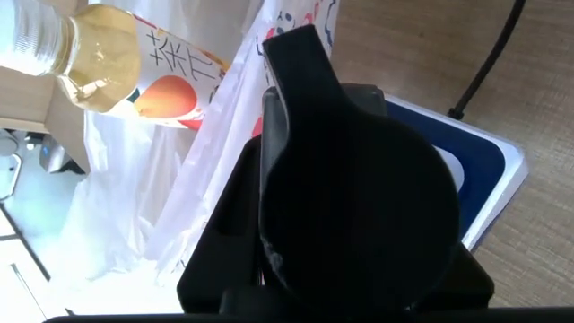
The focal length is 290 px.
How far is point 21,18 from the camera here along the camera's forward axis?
0.474ft

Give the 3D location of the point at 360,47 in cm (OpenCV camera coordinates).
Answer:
(5.4, -8.2, 21.0)

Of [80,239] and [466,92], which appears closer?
[466,92]

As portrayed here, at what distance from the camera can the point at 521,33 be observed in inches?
6.38

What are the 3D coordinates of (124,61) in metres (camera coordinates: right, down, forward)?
(-0.101, -0.062, 0.181)

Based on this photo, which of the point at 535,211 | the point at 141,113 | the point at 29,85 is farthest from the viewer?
the point at 29,85

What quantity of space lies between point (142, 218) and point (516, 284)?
0.281 metres

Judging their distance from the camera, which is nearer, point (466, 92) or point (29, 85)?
point (466, 92)

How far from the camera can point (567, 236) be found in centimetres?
14.4

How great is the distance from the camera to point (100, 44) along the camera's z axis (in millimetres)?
173

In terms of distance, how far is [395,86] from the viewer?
19.4cm

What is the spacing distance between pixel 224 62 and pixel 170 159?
0.343ft

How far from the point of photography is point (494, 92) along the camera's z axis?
6.53 inches

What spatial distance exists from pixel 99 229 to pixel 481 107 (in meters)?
0.308

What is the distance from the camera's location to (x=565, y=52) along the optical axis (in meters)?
0.152

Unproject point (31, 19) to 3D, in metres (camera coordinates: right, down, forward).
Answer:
(-0.129, -0.072, 0.147)

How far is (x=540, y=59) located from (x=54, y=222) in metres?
2.380

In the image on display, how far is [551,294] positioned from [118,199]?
1.034 ft

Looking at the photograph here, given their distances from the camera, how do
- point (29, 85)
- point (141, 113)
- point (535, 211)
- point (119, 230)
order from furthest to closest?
point (29, 85), point (119, 230), point (141, 113), point (535, 211)

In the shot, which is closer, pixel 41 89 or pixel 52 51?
pixel 52 51

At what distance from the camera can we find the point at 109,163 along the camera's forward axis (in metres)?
0.270

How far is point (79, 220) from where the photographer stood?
0.261 meters

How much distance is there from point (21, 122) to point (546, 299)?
700 millimetres
